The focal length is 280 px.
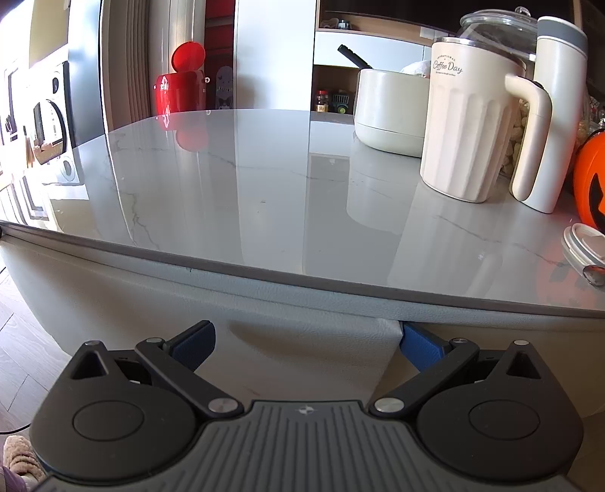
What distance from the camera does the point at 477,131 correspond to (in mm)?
179

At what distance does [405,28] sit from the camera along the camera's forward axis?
1.172 m

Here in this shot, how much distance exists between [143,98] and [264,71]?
72.8 centimetres

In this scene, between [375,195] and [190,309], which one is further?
[375,195]

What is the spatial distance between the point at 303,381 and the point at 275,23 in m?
1.646

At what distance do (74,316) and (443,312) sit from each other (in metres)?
0.288

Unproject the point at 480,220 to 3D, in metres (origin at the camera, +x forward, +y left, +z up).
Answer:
(0.196, -0.140, 0.028)

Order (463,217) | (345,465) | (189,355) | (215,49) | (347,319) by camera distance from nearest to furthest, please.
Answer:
(345,465) → (189,355) → (347,319) → (463,217) → (215,49)

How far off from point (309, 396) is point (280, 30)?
5.361 feet

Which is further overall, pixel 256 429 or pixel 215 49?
pixel 215 49

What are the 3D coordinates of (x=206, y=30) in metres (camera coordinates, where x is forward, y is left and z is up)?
(1.277, 0.638, 1.424)

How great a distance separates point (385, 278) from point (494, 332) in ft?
0.254

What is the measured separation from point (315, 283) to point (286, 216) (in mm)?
62

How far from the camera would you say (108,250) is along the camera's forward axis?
0.149 meters

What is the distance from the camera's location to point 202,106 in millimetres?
1225

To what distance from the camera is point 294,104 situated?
55.29 inches

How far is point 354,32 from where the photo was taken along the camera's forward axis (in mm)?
1120

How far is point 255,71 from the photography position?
51.66 inches

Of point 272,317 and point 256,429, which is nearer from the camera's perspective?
point 256,429

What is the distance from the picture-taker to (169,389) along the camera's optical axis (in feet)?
0.205

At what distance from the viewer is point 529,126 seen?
0.454 ft

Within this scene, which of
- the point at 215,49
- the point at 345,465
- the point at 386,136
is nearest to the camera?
the point at 345,465

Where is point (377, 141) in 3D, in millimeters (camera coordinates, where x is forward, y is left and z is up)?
(319, -86, 139)
